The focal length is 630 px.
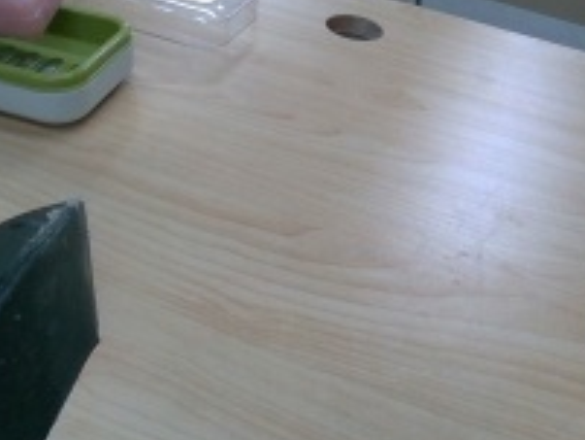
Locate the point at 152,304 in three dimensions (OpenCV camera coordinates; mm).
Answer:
(-61, 37, 281)

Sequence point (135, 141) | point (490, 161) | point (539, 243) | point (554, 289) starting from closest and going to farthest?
point (554, 289), point (539, 243), point (135, 141), point (490, 161)

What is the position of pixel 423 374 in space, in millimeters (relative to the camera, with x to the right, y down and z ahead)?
(56, 65, 268)

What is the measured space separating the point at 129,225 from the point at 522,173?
23.9 cm

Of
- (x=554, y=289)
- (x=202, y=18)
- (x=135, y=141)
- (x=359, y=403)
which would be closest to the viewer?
(x=359, y=403)

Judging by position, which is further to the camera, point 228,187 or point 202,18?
point 202,18

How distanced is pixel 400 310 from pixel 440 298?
0.078 ft

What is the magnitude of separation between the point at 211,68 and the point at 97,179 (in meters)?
0.143

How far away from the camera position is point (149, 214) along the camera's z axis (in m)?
0.326

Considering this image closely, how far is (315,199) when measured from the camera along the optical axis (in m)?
0.349

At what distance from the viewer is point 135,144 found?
370 millimetres

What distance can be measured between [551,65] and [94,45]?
1.181ft

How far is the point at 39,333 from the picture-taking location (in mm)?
79

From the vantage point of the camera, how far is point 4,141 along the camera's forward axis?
0.360 metres

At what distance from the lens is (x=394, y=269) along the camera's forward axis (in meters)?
0.315

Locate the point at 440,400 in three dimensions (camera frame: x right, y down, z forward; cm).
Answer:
(6.1, 7.4, 25.9)

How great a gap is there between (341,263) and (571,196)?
0.538 feet

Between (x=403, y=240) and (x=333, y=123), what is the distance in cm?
11.1

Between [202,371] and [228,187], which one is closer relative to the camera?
[202,371]

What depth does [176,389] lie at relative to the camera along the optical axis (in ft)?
0.822

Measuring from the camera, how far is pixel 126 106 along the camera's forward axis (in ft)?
1.310

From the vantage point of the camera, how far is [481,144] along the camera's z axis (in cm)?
41.2

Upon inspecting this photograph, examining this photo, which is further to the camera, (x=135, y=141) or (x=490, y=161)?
(x=490, y=161)
